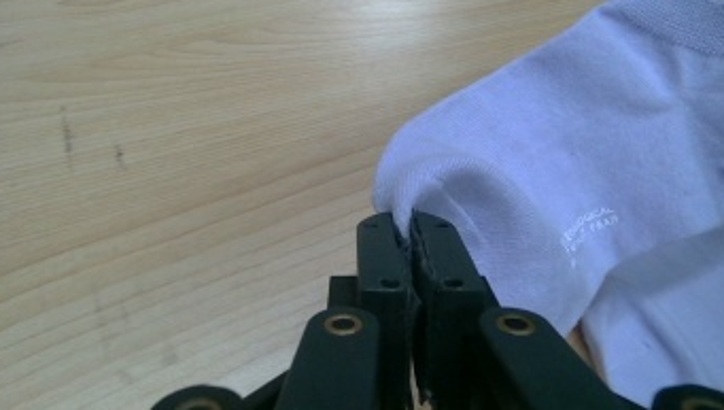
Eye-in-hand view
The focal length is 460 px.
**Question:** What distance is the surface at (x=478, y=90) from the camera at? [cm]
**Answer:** About 15.3 cm.

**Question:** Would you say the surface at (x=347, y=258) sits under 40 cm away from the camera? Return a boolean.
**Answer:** True

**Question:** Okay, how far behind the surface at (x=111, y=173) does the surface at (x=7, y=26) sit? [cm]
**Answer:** About 3.9 cm.

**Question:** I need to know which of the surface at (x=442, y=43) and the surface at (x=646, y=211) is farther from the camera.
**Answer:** The surface at (x=442, y=43).

